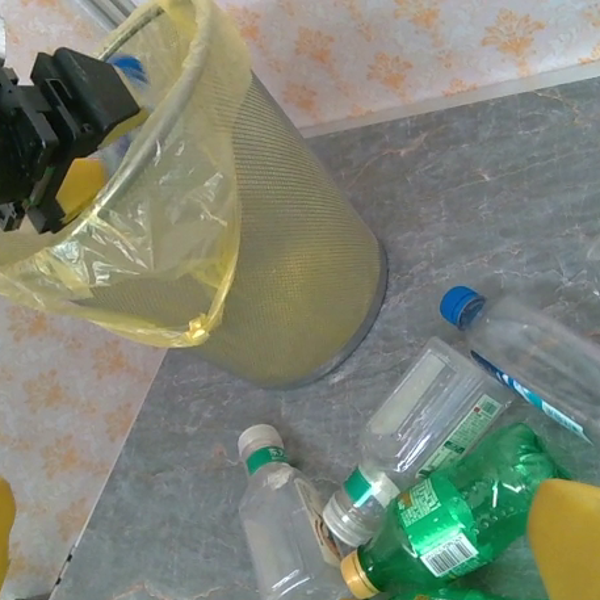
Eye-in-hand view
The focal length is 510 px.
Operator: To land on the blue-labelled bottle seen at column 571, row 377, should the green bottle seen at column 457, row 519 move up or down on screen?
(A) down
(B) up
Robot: (B) up
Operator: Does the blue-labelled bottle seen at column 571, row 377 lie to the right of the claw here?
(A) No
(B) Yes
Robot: (B) Yes
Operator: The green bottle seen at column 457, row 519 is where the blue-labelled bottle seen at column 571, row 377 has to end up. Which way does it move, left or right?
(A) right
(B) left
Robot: (B) left
